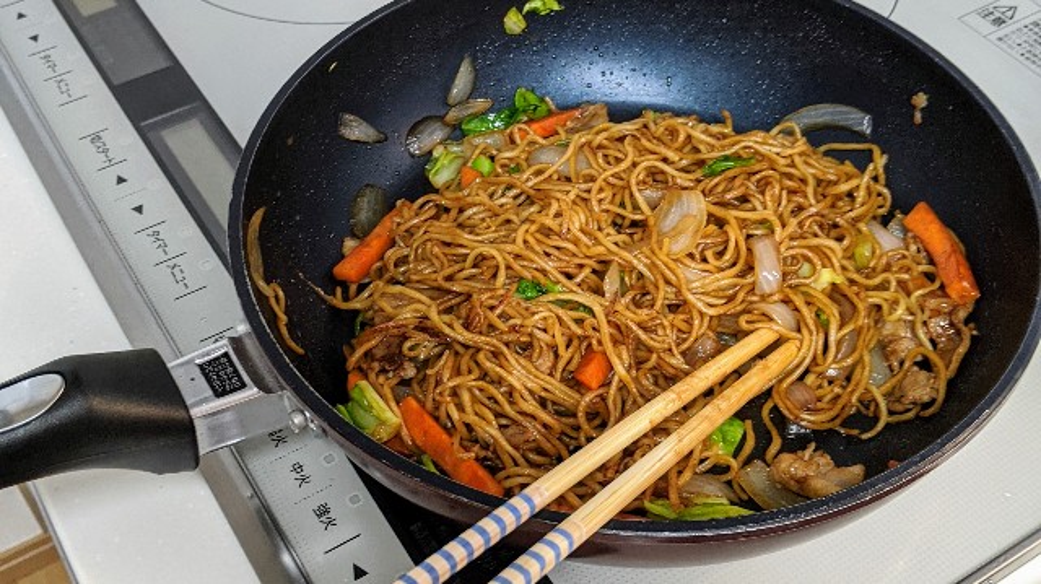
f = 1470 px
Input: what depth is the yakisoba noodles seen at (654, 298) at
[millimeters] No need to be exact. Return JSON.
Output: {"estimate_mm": 500}
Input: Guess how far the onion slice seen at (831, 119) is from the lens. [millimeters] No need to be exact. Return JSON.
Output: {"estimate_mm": 546}
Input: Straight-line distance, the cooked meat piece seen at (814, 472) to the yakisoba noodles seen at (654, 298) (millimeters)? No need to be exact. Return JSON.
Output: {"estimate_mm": 85}
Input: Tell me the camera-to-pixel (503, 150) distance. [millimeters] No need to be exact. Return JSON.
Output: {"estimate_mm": 544}
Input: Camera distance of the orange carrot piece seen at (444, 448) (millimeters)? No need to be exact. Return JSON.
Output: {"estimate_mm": 462}
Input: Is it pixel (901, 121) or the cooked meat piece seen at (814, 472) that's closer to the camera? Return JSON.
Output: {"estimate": "cooked meat piece seen at (814, 472)"}
